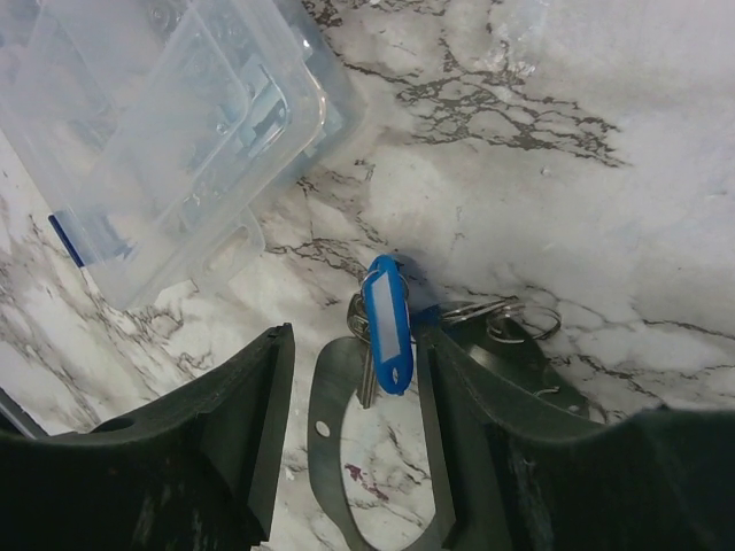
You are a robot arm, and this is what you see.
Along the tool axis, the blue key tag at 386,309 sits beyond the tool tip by 1 centimetre.
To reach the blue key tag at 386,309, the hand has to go right.
